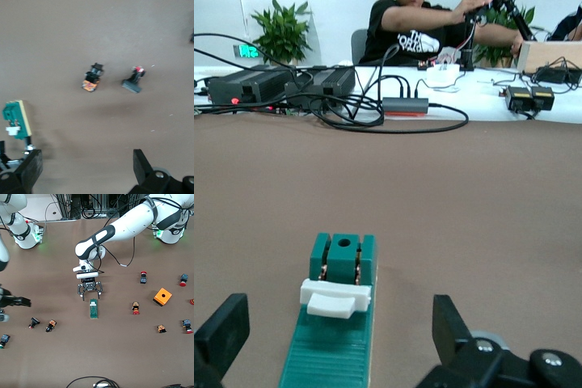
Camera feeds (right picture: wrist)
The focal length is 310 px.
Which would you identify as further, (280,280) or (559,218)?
(559,218)

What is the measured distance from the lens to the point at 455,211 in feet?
1.115

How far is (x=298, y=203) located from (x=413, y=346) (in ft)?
0.669

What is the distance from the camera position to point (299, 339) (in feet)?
0.549

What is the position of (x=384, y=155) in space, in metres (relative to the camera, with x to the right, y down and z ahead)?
(-0.006, -0.056, 0.462)

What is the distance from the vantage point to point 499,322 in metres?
0.220

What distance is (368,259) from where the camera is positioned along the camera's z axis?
0.199m

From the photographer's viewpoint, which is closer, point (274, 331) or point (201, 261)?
point (274, 331)

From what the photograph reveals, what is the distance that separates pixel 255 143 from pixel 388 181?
0.805 ft

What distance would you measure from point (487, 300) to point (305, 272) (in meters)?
0.145

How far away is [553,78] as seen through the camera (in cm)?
97.1

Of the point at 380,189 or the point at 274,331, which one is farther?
the point at 380,189

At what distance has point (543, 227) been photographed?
0.319m

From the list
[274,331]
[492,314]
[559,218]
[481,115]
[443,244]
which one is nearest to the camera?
[274,331]

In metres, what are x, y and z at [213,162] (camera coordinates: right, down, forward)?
(-0.249, -0.044, 0.430)

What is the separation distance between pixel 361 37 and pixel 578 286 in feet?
5.918

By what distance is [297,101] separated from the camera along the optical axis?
64.2 centimetres

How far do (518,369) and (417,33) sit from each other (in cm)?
180.8

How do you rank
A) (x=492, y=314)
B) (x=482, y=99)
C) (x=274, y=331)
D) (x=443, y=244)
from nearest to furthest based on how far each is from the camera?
(x=274, y=331)
(x=492, y=314)
(x=443, y=244)
(x=482, y=99)

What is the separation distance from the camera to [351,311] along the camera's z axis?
0.163 m

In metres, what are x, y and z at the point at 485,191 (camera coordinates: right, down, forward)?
(0.114, -0.003, 0.378)

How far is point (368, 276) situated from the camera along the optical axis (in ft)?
0.658

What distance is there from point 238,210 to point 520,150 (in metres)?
0.405
